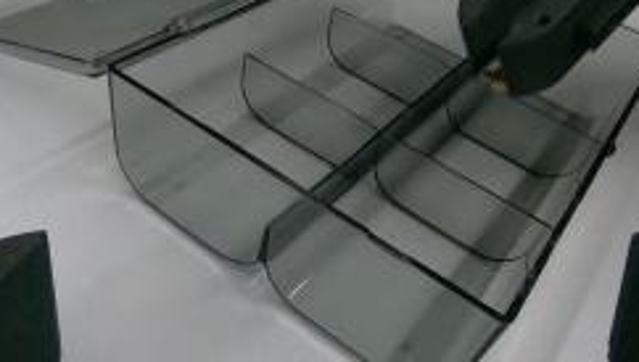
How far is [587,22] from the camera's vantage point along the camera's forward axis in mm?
156

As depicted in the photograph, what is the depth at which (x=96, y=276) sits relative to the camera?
0.16m

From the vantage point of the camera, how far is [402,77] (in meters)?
0.26

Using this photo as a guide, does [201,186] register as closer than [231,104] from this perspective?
Yes

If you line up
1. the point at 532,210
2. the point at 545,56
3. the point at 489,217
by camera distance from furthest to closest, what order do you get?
the point at 532,210 → the point at 489,217 → the point at 545,56

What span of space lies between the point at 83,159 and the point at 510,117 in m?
0.17

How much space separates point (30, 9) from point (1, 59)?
0.04 metres

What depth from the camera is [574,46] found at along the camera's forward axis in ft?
0.52

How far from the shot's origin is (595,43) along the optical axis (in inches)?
6.20

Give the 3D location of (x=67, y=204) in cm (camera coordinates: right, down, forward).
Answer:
(-8.1, 0.8, 17.9)

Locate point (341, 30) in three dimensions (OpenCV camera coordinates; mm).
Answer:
(9, -65, 254)

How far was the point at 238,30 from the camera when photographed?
0.20 m

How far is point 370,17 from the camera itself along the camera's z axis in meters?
0.29

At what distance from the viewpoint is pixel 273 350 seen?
0.515ft

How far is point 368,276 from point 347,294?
12 millimetres

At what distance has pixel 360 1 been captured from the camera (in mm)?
269

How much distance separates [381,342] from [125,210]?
9.2 centimetres

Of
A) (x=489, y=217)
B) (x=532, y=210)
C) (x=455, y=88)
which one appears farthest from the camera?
(x=455, y=88)

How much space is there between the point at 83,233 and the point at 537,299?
0.15m

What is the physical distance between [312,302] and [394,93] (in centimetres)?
12.7

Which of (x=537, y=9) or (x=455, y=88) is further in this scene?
(x=455, y=88)

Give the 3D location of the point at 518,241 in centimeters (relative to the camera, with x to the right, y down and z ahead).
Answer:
(6.3, 1.9, 18.5)

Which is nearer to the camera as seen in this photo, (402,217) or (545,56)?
(545,56)
